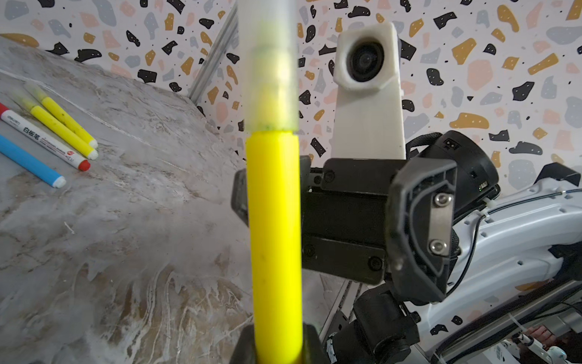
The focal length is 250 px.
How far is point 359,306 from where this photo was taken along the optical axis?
1.241ft

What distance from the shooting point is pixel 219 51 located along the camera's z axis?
820 millimetres

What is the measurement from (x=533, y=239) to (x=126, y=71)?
33.90 inches

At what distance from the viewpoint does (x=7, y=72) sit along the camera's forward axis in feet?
1.263

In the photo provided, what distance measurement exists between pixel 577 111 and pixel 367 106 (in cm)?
65.5

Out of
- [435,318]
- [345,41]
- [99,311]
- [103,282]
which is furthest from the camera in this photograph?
[435,318]

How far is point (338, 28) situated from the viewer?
0.704 metres

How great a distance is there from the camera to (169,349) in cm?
25.5

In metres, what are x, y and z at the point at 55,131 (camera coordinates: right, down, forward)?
(-0.338, -0.067, 0.356)

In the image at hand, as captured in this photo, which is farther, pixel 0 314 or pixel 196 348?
pixel 196 348

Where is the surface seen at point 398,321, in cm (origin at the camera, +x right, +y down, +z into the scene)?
(14.7, 18.1, 34.3)

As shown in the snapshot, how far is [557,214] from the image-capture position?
281 millimetres

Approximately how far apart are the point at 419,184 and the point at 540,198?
11.98 inches

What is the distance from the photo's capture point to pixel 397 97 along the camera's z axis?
0.522ft

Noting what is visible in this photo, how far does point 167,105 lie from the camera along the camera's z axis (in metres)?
0.670

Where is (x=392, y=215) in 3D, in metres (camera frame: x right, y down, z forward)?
(0.034, 0.011, 0.085)

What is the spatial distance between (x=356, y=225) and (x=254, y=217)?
0.103m

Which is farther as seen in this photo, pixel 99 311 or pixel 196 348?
pixel 196 348

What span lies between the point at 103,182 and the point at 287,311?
1.285 feet

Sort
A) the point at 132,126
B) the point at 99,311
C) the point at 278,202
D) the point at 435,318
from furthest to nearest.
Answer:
the point at 132,126 → the point at 435,318 → the point at 99,311 → the point at 278,202

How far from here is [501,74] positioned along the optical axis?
1.913 feet

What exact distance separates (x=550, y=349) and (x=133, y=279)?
1.256m

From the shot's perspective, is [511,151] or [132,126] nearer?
[132,126]
